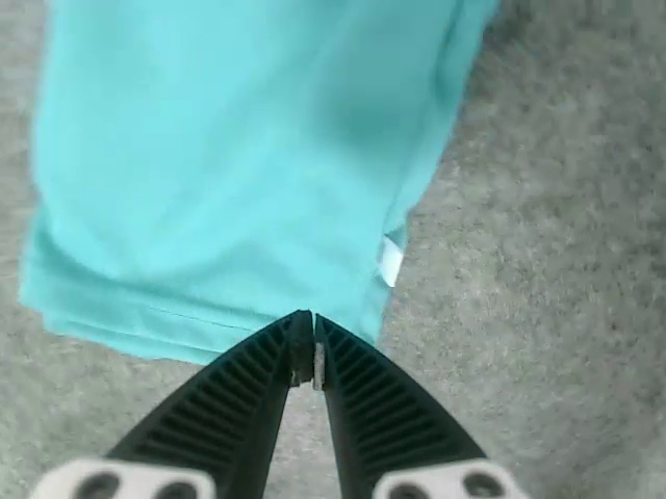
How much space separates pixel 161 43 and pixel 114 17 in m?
0.020

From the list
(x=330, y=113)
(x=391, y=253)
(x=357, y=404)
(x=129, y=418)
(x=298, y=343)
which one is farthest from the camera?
(x=129, y=418)

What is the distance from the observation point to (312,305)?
0.211 m

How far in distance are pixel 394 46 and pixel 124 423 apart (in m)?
0.226

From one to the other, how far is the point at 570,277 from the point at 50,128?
0.226m

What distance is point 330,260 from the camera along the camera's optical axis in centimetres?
20.2

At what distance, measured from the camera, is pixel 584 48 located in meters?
0.168

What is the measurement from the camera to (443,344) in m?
0.217

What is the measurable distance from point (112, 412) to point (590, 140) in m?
0.257

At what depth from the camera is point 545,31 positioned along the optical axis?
168mm

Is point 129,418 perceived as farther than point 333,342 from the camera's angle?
Yes

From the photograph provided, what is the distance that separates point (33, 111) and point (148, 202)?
5.7 centimetres

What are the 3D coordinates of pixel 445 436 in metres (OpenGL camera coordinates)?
(0.019, -0.034, -0.087)

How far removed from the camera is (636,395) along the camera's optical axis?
21.8 cm

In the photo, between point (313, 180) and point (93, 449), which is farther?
point (93, 449)

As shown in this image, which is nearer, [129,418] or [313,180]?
[313,180]

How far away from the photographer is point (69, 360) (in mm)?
235

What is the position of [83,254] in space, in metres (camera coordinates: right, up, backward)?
(-0.118, -0.002, -0.214)

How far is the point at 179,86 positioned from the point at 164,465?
0.490 ft

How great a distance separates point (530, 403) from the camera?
0.737ft

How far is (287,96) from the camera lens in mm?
181

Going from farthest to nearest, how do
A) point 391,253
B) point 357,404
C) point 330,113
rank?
1. point 391,253
2. point 330,113
3. point 357,404

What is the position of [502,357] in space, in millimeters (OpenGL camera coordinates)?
(73, -49, -216)
